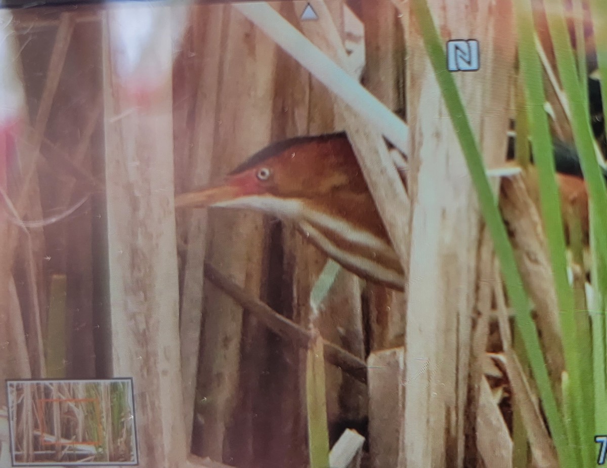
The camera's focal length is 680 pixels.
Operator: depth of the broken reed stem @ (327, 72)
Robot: 40.2 cm
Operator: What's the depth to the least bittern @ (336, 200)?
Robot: 40.3 cm
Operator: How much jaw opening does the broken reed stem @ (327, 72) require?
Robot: 1.4 cm
